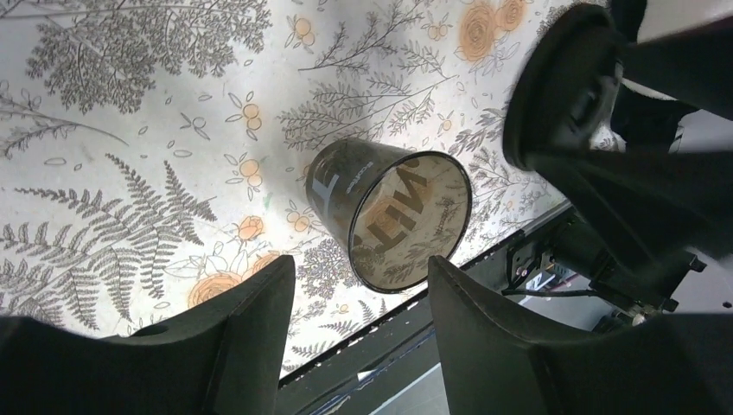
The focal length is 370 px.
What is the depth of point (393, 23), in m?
0.261
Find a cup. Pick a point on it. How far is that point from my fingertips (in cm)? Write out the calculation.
Where the fingertips would meet: at (362, 258), depth ≈ 14.9 cm
Cup: at (388, 194), depth ≈ 28.5 cm
Ahead = object depth − fingertip depth = 28.5 − 14.9 = 13.6 cm
Right of the fingertips ≈ 1.8 cm
Down from the fingertips ≈ -3.2 cm
Straight-line distance = √(ahead² + right² + down²) = √(13.6² + 1.8² + (-3.2)²) = 14.1 cm
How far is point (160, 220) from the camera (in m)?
0.228
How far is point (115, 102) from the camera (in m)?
0.194
